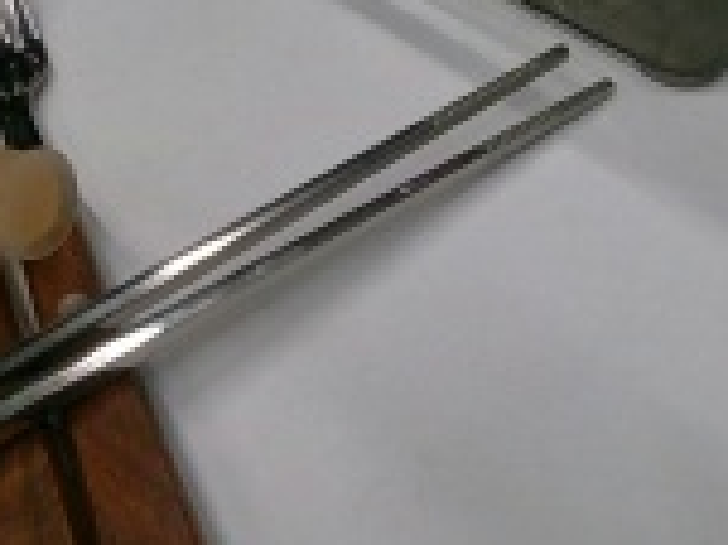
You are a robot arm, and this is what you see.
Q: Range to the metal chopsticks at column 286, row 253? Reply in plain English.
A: Its depth is about 8 inches.
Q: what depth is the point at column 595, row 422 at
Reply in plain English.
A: Roughly 7 inches.
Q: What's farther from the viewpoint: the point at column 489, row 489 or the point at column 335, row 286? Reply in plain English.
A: The point at column 335, row 286, by depth.
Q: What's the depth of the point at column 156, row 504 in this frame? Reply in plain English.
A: Somewhere near 6 inches.
